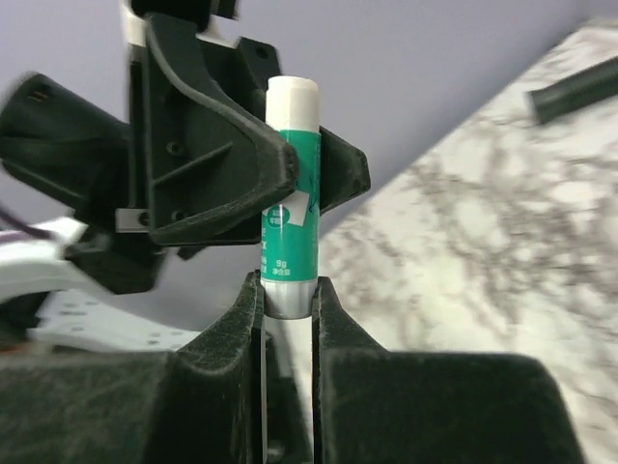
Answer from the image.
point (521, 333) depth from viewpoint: 16.1 in
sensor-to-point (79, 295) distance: 18.1 in
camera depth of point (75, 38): 20.5 in
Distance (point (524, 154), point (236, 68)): 20.1 in
